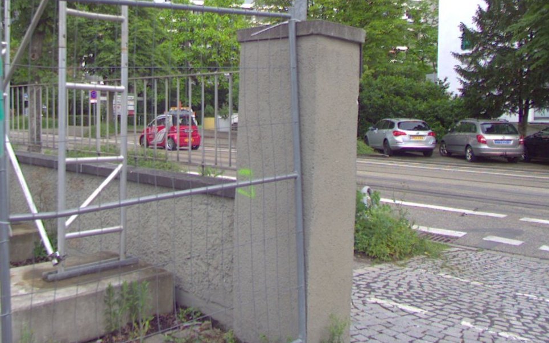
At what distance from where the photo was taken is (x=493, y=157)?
76.6 ft

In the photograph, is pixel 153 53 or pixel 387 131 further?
pixel 153 53

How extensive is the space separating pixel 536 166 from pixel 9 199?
18037 millimetres

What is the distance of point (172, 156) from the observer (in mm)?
4435

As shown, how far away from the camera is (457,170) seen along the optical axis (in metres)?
17.9

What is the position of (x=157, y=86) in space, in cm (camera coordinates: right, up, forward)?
(-94, 66, 446)

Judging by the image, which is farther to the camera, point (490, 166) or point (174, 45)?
point (174, 45)

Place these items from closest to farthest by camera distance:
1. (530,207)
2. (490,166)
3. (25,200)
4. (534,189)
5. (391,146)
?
(25,200)
(530,207)
(534,189)
(490,166)
(391,146)

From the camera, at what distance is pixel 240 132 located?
142 inches

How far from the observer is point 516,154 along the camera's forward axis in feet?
70.2

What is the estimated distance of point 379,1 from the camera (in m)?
27.7

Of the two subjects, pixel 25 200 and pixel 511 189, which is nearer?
pixel 25 200

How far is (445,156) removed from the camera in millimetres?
23604

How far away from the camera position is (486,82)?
27673 mm

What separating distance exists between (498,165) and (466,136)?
7.71 feet

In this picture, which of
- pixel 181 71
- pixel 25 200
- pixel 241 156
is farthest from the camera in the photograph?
pixel 25 200

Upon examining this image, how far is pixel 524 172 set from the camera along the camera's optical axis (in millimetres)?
17721

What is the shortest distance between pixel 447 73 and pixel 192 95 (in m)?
38.7

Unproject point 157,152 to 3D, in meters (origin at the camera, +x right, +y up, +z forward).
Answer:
(-0.94, 0.15, 4.48)

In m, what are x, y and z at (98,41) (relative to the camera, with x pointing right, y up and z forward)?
(-12.73, 9.02, 38.84)

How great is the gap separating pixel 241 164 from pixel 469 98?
25635 millimetres

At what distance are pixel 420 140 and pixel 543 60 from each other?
524cm

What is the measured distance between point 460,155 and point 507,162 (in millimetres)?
2996
